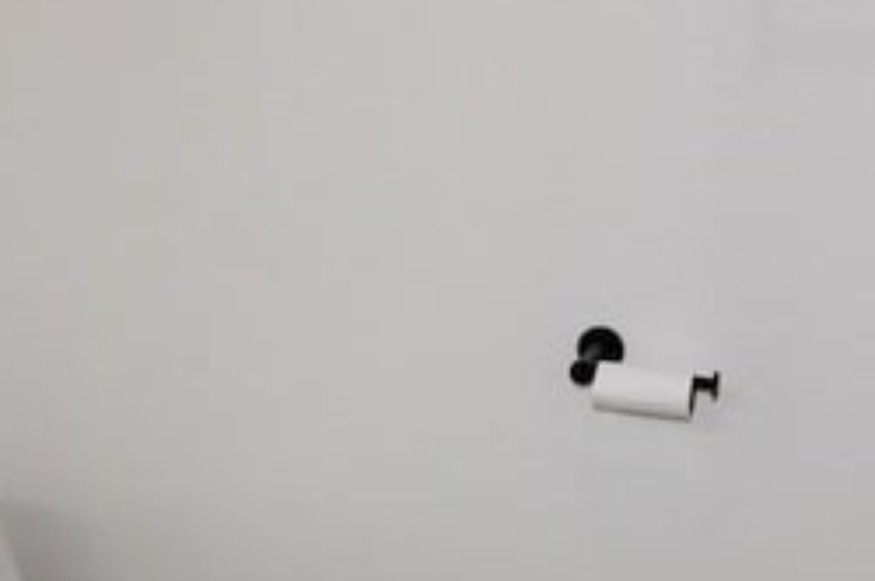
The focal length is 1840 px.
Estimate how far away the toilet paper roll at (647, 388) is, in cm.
200.4
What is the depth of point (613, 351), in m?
2.06
